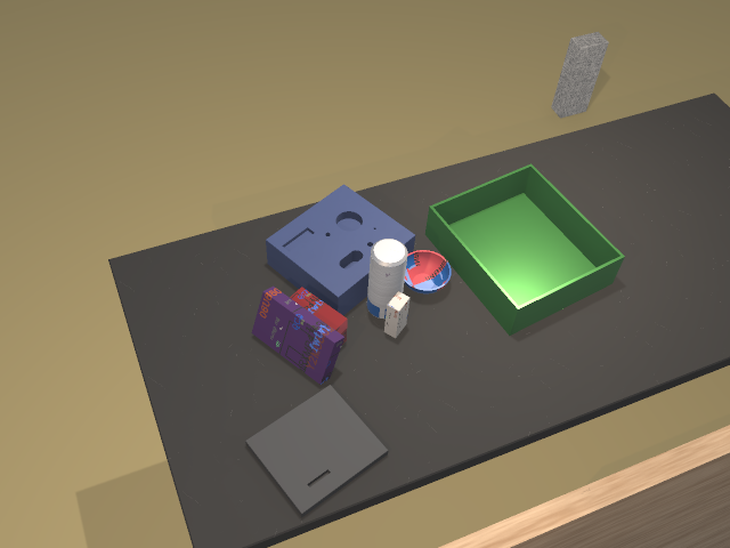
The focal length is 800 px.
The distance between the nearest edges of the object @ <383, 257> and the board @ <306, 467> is 14.2 cm.
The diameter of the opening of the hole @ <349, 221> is 4.3 cm.
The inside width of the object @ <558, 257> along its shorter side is 20.0 cm.
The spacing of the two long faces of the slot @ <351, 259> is 2.1 cm.
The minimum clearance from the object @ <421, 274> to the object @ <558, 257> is 1.8 cm.
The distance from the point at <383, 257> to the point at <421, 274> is 16.8 cm.
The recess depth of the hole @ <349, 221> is 1.7 cm.
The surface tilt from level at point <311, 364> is 67 deg.
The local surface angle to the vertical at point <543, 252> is 90 deg.
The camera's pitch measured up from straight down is 39 deg.
